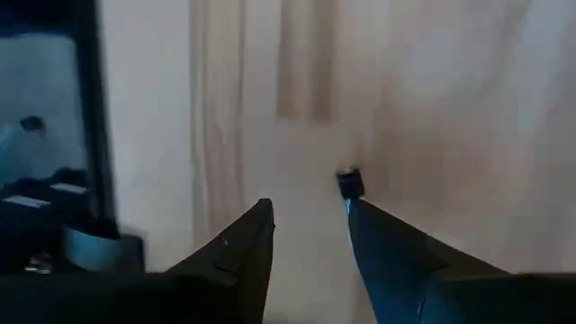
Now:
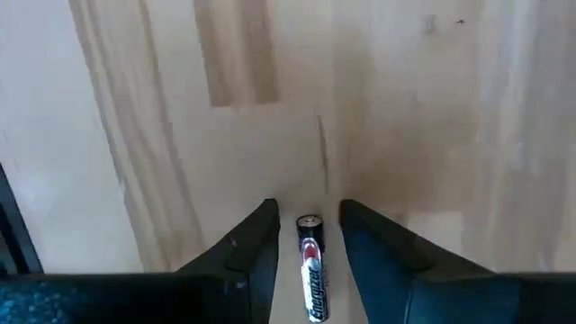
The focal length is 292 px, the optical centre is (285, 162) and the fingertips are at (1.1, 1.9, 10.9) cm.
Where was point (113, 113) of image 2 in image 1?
[200, 114]
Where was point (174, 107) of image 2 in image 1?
[247, 113]
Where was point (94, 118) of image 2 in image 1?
[186, 112]
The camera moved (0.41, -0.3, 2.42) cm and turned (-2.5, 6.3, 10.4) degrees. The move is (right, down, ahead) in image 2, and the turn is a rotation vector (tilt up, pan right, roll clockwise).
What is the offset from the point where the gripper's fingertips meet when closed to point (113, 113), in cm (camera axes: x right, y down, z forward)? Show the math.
Match in image 1: (200, 114)
Lens distortion: small
Without the rotation = (200, 114) rotated by (2.5, -6.3, -10.4) degrees = (154, 119)
Shift in x = 154 - 113 = 41 px
Pixels from centre = 154 - 285 = -131 px
Depth = (focal length × move right - pixels from centre × move ahead) / shift = (292 × 0.41 - (-131) × 2.42) / 41 = (119.72 - (-317.02)) / 41 = 436.74 / 41 = 10.7 cm
Right of the camera = (x - centre x) × depth / focal length = (113 - 285) × 10.7 / 292 = -6.3 cm
Down from the camera = (y - centre y) × depth / focal length = (113 - 162) × 10.7 / 292 = -1.8 cm
From the fingertips = (right, down, depth) - fingertips = (-6.3, -1.8, 10.7) - (1.1, 1.9, 10.9) = (-7.4, -3.7, -0.2) cm
Between the fingers? no
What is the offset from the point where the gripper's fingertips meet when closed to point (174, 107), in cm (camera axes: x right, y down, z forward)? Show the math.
Match in image 1: (247, 113)
Lens distortion: small
Without the rotation = (247, 113) rotated by (2.5, -6.3, -10.4) degrees = (204, 109)
Shift in x = 204 - 174 = 30 px
Pixels from centre = 204 - 285 = -81 px
Depth = (focal length × move right - pixels from centre × move ahead) / shift = (292 × 0.41 - (-81) × 2.42) / 30 = (119.72 - (-196.02)) / 30 = 315.74 / 30 = 10.5 cm
Right of the camera = (x - centre x) × depth / focal length = (174 - 285) × 10.5 / 292 = -4.0 cm
Down from the camera = (y - centre y) × depth / focal length = (107 - 162) × 10.5 / 292 = -2.0 cm
From the fingertips = (right, down, depth) - fingertips = (-4.0, -2.0, 10.5) - (1.1, 1.9, 10.9) = (-5.1, -3.9, -0.4) cm
Between the fingers? no
